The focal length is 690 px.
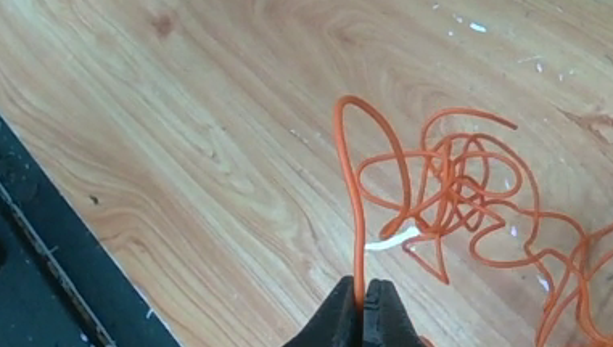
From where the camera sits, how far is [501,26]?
0.314 metres

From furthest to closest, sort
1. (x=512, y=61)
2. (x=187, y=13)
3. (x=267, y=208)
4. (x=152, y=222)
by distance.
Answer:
1. (x=187, y=13)
2. (x=152, y=222)
3. (x=267, y=208)
4. (x=512, y=61)

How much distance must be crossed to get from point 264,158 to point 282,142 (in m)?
0.012

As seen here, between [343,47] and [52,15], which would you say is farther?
[52,15]

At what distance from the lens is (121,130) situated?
0.420m

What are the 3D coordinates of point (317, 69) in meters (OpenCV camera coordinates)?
(0.007, -0.053, 0.360)

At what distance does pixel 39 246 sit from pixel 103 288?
65mm

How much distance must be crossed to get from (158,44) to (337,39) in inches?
4.83

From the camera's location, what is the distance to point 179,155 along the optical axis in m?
0.391

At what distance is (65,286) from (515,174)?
265 mm

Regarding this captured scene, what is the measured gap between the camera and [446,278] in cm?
29.0

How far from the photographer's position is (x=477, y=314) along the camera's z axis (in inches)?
10.94

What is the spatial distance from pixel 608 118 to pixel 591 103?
1.0cm

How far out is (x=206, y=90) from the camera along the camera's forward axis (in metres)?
0.396

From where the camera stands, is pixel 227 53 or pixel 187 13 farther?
pixel 187 13

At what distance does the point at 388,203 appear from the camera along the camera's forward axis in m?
0.314

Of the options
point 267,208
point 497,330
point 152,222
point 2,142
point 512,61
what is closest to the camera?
point 497,330

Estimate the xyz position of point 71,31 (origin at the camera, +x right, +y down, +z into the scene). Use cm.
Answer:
(-14.9, -9.1, 47.3)

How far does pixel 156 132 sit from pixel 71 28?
0.392 ft

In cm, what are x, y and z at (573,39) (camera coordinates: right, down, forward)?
(11.7, -5.9, 29.3)

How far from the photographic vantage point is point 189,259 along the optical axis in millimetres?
365

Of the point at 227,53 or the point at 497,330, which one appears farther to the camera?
the point at 227,53

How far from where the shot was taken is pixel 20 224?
451mm
